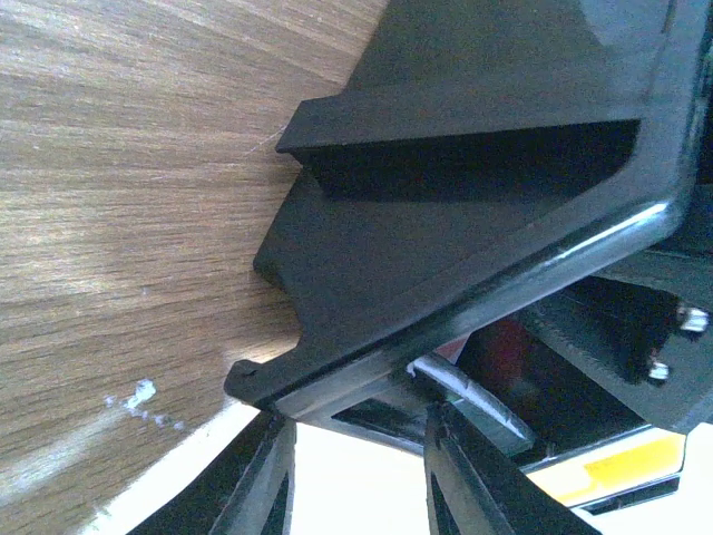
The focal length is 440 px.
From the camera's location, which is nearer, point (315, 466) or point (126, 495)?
point (126, 495)

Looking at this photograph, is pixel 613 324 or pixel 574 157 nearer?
pixel 574 157

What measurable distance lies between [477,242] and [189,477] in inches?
3.12

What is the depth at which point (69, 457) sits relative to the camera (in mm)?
76

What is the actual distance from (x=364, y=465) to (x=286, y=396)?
8.6 centimetres

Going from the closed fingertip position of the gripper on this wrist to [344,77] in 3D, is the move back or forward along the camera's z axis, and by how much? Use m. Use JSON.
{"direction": "forward", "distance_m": 0.020}

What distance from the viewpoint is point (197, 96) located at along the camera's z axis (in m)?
0.086

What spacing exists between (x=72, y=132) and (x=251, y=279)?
45 millimetres

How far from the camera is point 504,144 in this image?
66 mm

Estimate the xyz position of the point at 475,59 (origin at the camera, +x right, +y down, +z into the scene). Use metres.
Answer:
(0.024, -0.043, 0.087)

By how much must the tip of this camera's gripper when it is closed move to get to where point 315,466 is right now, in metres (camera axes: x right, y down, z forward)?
(-0.012, 0.022, 0.030)

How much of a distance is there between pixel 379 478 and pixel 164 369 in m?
0.096

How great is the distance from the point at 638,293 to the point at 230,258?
3.65 inches

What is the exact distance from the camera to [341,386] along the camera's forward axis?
69 millimetres

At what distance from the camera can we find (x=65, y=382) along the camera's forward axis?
0.243ft

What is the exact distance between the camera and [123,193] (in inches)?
3.05

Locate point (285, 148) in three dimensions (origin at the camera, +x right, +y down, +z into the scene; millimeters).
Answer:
(-15, -28, 98)

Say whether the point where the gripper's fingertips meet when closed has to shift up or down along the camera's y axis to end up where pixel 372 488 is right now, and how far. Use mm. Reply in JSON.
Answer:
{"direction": "down", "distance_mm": 40}

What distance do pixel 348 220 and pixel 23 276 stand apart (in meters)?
0.054

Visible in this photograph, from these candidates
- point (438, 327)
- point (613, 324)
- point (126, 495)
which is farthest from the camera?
point (613, 324)

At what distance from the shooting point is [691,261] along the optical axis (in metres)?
0.066

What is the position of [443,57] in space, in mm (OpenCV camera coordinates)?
(19, -46, 94)

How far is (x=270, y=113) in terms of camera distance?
99mm

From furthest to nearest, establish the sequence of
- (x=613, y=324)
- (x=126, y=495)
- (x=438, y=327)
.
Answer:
(x=613, y=324)
(x=126, y=495)
(x=438, y=327)

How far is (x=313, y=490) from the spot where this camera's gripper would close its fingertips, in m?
0.045

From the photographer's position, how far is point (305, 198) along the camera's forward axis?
0.098 m

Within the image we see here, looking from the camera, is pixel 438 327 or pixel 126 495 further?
pixel 126 495
